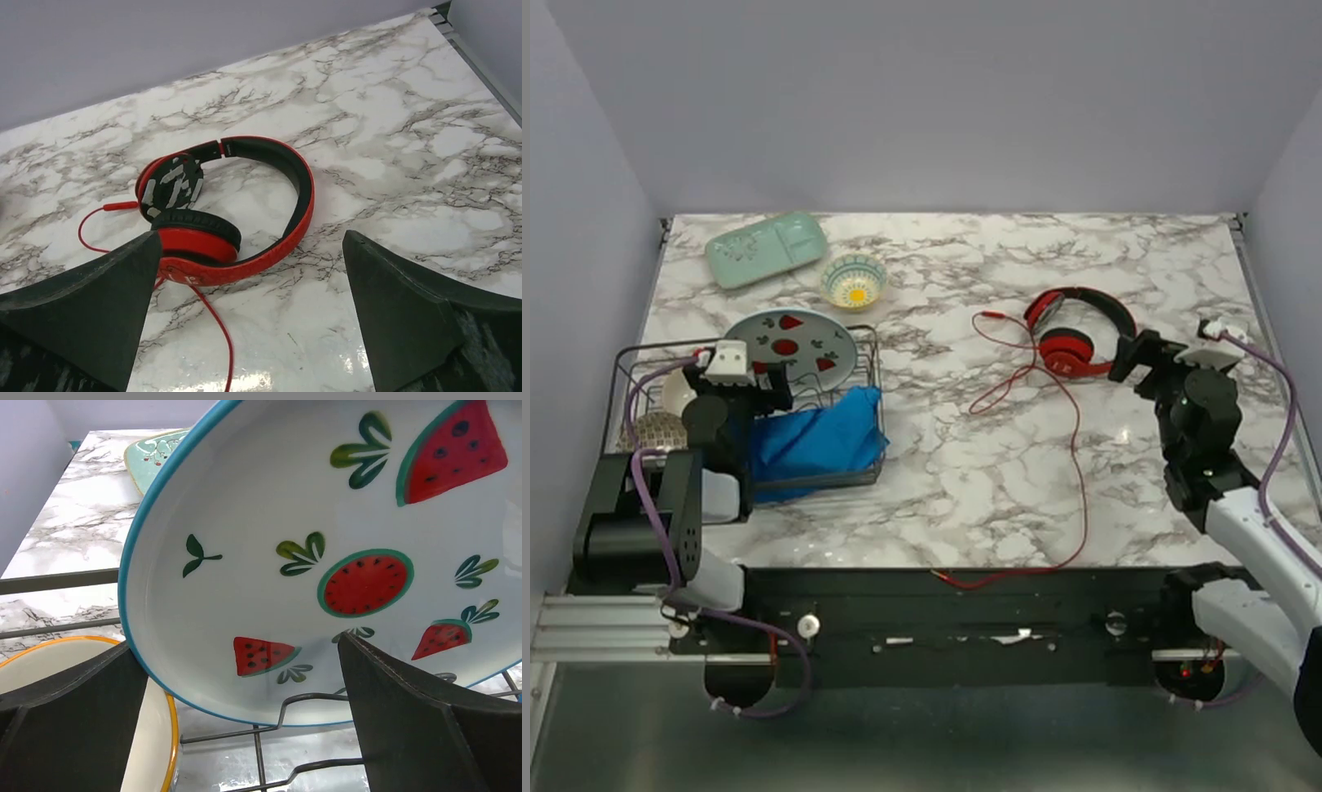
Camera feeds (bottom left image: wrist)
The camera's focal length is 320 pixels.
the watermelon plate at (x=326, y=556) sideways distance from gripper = Right 1.2 in.
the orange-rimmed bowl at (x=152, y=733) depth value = 5.7 in.
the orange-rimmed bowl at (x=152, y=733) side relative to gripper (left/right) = Left.
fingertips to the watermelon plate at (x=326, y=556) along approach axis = 0.5 in.
